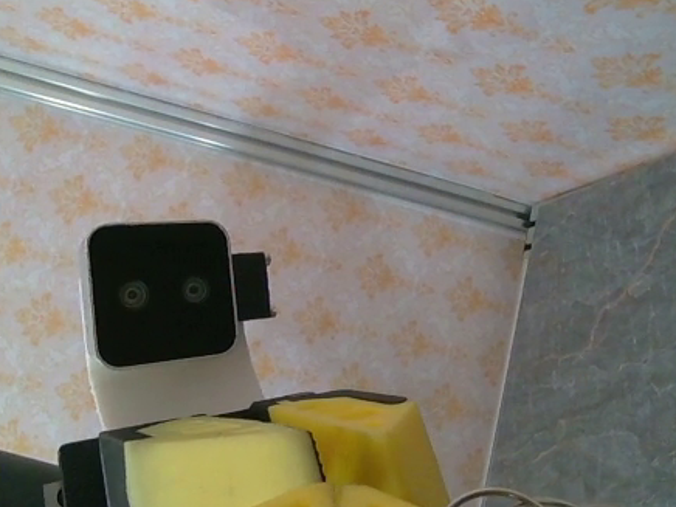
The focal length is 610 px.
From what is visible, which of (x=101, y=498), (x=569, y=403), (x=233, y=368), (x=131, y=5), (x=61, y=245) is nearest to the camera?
(x=101, y=498)

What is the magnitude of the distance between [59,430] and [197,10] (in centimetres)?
47.7

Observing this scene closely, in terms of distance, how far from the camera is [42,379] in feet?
2.213

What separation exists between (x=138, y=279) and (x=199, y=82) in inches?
19.58

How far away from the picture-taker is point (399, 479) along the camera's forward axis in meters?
0.104

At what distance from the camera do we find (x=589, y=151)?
57.1cm

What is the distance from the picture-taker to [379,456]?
0.350 feet

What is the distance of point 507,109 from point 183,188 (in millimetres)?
387

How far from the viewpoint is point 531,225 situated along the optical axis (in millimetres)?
771

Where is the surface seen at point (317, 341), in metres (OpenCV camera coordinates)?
(-0.026, 0.108, 0.739)

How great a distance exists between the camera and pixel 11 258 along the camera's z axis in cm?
68.2

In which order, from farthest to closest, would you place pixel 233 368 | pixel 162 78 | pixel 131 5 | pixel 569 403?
pixel 162 78
pixel 569 403
pixel 131 5
pixel 233 368

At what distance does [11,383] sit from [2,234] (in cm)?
16.7

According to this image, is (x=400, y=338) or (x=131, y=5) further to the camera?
(x=400, y=338)

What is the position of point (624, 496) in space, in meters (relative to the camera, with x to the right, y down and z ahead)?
(0.221, 0.188, 0.455)

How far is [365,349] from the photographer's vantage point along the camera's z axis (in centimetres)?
75.0

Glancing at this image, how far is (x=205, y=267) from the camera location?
7.36 inches

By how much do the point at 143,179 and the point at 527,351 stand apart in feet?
1.579

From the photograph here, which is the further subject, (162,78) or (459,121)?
(162,78)

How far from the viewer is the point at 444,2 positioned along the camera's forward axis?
1.322 feet

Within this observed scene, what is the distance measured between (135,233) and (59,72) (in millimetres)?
595

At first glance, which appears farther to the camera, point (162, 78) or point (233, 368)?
point (162, 78)

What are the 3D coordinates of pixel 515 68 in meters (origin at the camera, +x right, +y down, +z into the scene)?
(0.134, -0.139, 0.463)
